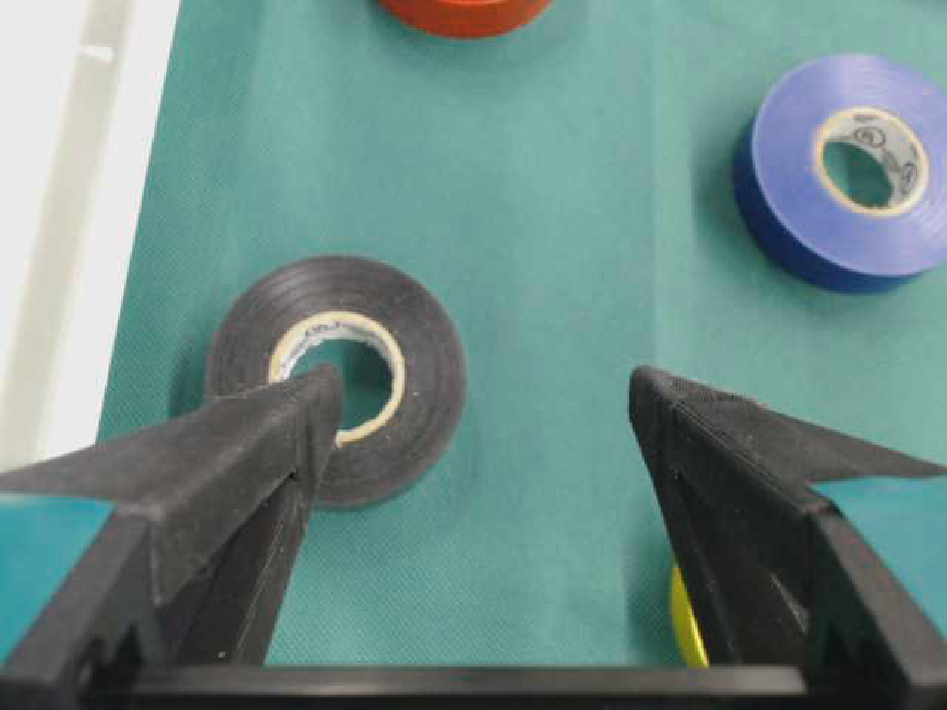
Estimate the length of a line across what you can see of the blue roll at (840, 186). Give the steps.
Physical span ≈ 7.3 cm
Edges: (840, 55), (840, 290)
Span in the image = 290 − 55 = 235 px
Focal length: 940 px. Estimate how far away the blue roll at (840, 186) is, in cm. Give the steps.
Depth = focal length × physical span ÷ span in the image = 940 × 7.3 ÷ 235 = 29.2 cm
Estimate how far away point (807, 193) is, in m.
0.276
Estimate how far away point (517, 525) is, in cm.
26.1
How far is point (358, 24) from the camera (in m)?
0.299
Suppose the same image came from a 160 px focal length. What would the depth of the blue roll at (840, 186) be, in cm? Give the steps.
Depth = focal length × physical span ÷ span in the image = 160 × 7.3 ÷ 235 = 5.0 cm
